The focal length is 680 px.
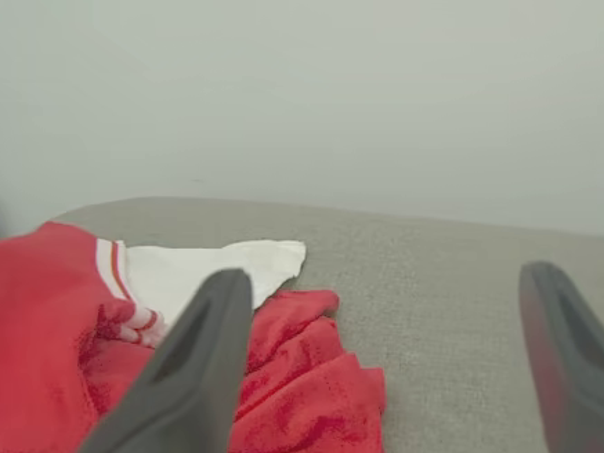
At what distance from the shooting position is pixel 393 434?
295 millimetres

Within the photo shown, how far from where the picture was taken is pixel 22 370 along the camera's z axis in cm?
26.9

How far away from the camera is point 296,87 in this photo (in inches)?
27.41

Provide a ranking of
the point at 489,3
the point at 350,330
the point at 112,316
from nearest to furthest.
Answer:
the point at 112,316, the point at 350,330, the point at 489,3

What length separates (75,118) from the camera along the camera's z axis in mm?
797

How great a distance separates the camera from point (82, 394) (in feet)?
0.826

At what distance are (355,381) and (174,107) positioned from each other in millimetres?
522

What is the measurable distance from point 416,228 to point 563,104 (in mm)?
233

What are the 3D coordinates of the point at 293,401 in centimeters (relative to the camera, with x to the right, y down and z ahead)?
(-0.3, 7.3, 28.5)

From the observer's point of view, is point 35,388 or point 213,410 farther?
point 35,388

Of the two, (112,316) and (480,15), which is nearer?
(112,316)

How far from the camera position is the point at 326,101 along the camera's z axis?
0.691 metres

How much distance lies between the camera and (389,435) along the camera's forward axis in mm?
295

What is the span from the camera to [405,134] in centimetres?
67.8

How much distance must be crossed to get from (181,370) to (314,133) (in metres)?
0.635

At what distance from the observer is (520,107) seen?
62.9cm

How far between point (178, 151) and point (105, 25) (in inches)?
5.70

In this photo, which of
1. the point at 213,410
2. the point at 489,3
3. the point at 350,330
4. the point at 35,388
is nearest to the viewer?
the point at 213,410

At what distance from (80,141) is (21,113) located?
0.074m

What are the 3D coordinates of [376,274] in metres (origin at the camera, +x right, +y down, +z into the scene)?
(0.047, 0.030, 0.427)

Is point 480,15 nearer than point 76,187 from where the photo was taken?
Yes

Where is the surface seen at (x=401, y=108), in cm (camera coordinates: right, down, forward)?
(9.9, -11.8, 66.9)

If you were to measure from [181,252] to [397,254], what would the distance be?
142mm
